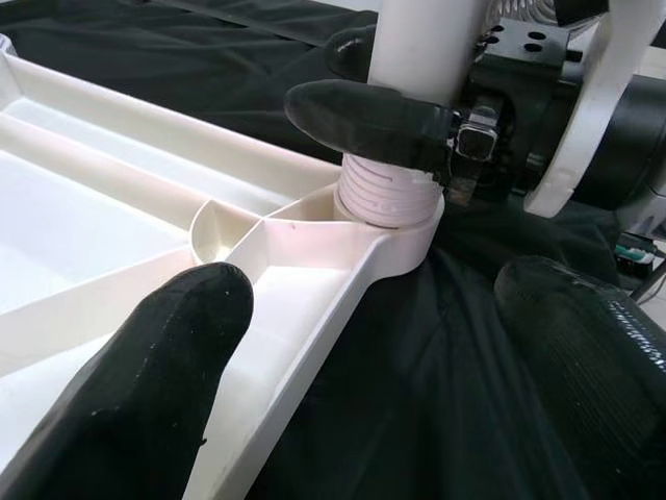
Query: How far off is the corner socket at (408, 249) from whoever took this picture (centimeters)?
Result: 19.0 cm
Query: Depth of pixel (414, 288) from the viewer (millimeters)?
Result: 209 mm
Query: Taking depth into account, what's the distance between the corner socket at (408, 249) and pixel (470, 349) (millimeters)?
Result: 52 mm
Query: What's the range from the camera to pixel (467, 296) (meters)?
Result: 0.203 m
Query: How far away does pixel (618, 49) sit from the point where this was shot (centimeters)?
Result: 10.6 cm
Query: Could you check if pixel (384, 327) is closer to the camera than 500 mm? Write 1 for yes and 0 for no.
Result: 1
